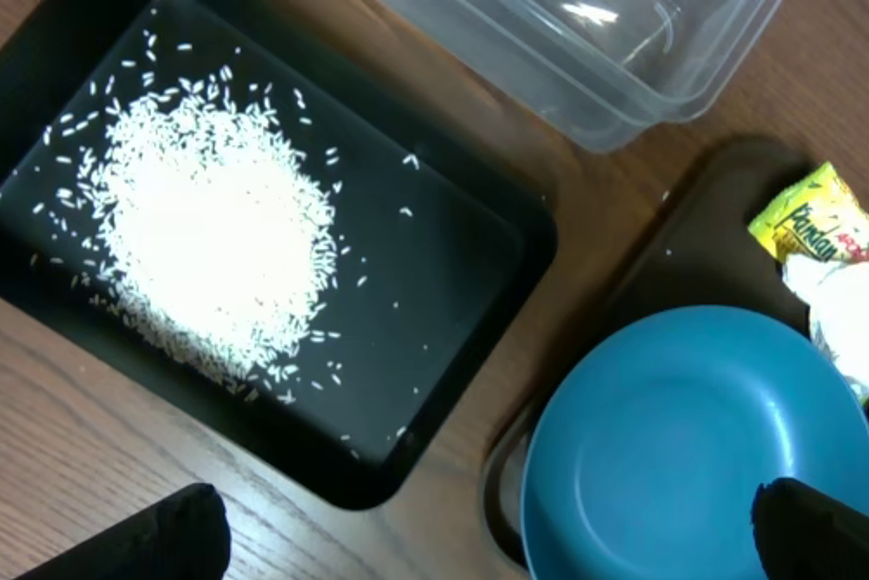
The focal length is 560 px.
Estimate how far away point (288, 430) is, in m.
0.31
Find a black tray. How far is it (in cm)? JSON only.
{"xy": [450, 262], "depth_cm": 32.5}
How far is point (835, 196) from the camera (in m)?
0.32
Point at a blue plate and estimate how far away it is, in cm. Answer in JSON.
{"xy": [703, 407], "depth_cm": 34.0}
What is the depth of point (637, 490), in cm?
33.3
